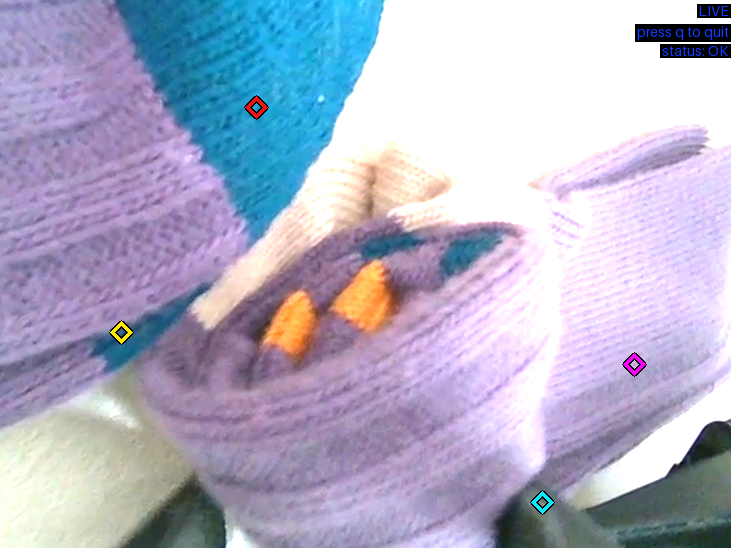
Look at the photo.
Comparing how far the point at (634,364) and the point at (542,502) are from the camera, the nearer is the point at (542,502).
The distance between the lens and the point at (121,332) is 6.6 cm.
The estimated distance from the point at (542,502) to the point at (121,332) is 5.5 cm.
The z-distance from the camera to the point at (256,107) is 6.3 cm.
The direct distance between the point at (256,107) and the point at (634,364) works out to 10.7 cm.
